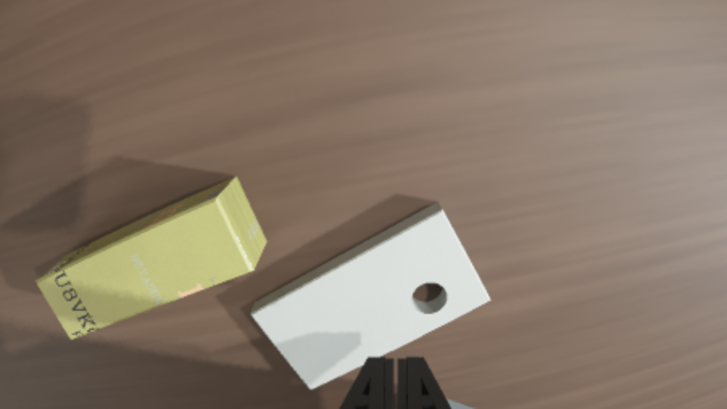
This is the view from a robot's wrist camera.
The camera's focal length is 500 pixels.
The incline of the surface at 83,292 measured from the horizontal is 0 deg.
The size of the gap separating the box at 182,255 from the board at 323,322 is 1.6 cm.
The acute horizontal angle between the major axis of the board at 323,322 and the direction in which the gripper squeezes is 29 deg.
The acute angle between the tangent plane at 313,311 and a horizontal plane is 0 deg.
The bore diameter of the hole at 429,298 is 1.1 cm.
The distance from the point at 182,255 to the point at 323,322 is 4.9 cm.
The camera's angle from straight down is 17 deg.
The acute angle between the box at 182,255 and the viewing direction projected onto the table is 71 deg.
